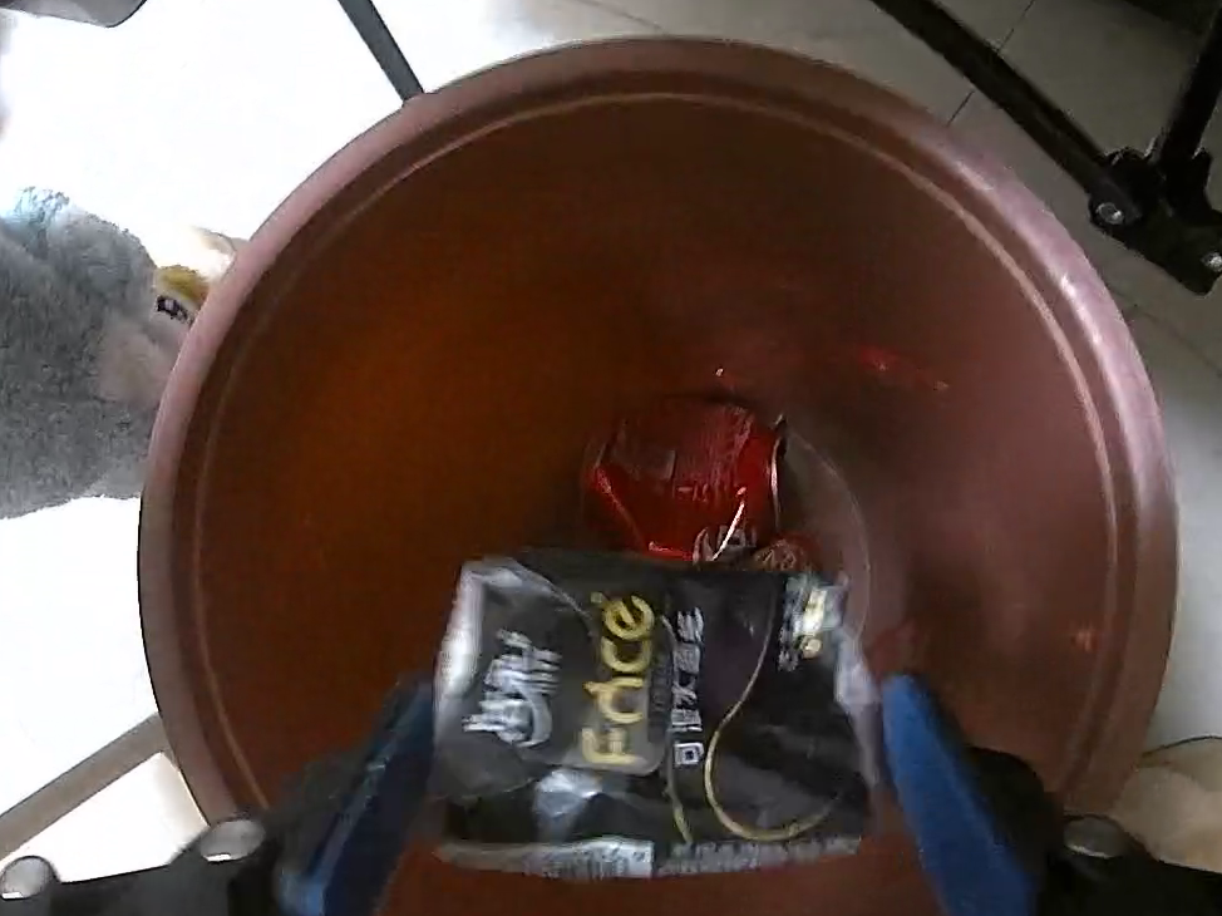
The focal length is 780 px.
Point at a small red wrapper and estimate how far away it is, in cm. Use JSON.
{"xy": [686, 477], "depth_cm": 38.2}
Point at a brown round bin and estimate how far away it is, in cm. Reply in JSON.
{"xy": [582, 234], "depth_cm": 25.2}
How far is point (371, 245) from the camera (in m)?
0.205
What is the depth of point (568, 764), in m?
0.100
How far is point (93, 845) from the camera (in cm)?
51.1
